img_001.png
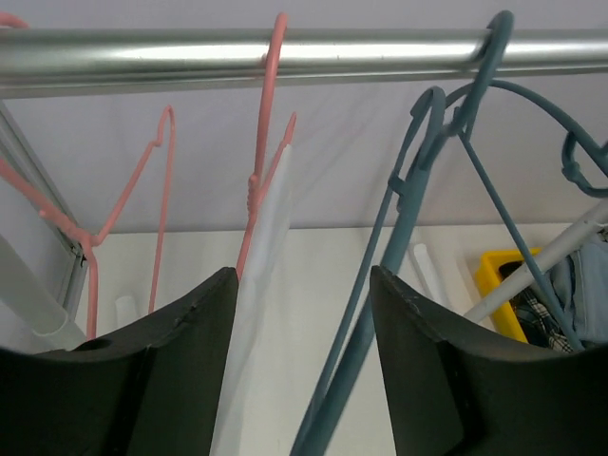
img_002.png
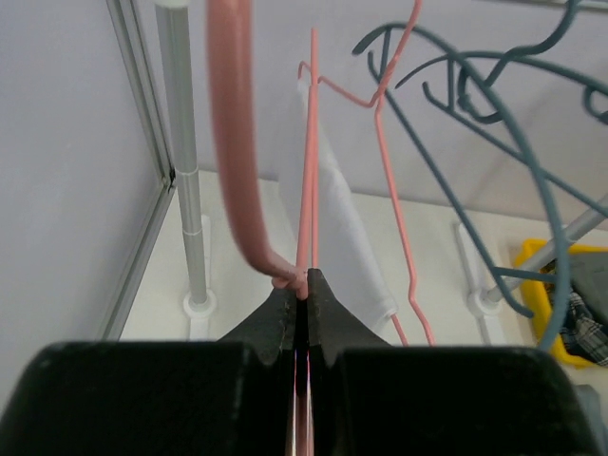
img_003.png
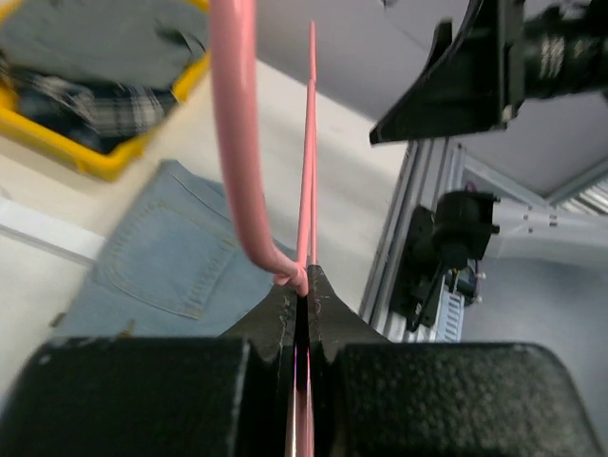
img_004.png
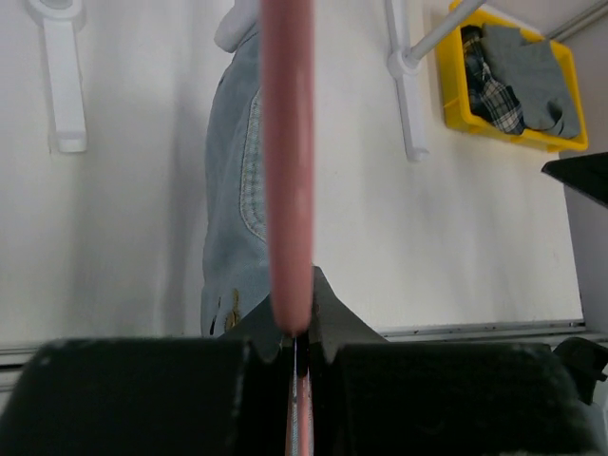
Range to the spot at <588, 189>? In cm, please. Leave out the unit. 36.4
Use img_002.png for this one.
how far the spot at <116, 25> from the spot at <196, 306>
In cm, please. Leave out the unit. 44.5
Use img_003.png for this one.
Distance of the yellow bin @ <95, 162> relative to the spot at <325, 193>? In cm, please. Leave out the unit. 31.6
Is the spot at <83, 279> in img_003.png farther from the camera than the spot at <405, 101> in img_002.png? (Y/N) N
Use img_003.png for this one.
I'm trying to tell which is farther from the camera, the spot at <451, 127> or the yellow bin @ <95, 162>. yellow bin @ <95, 162>
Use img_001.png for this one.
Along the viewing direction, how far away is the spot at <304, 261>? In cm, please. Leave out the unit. 71.5
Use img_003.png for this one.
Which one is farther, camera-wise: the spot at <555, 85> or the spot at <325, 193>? spot at <325, 193>
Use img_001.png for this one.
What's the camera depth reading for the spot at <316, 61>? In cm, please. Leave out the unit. 13.6
